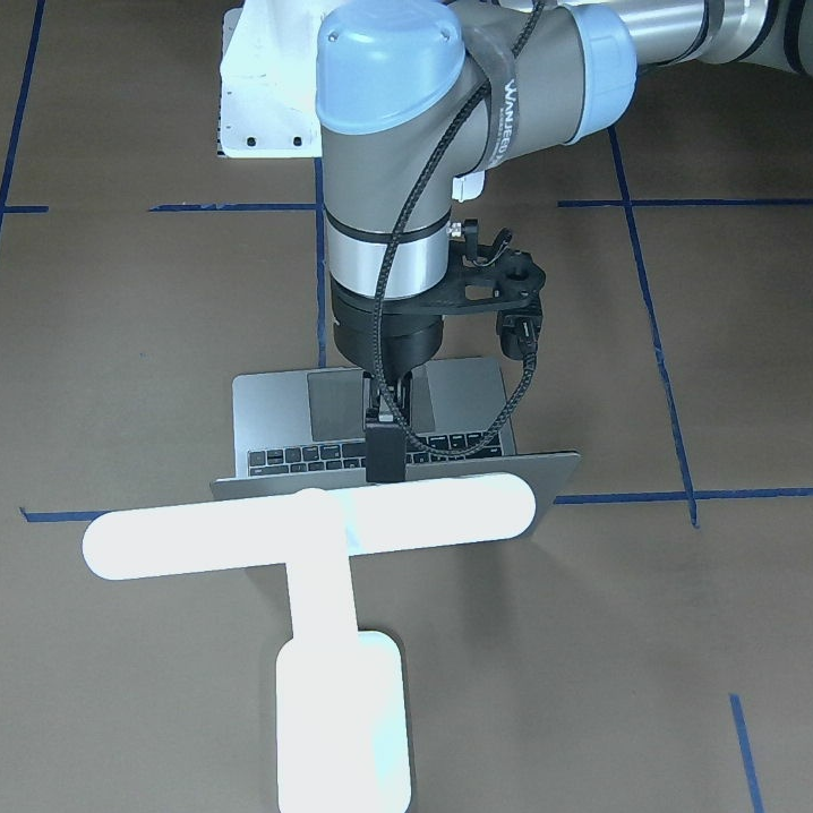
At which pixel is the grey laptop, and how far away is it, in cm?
(301, 430), 86.1 cm
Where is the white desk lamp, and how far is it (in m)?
(344, 693), 0.435 m
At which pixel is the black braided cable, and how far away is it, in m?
(376, 314), 0.483 m
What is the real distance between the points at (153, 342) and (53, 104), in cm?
40.1
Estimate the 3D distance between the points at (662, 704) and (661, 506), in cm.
20.6
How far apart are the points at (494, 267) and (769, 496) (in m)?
0.54
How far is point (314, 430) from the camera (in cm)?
86.2
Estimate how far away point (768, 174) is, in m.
1.06
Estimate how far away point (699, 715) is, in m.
0.76
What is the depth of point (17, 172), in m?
1.00
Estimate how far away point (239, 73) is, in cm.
105.0
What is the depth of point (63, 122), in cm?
103.5
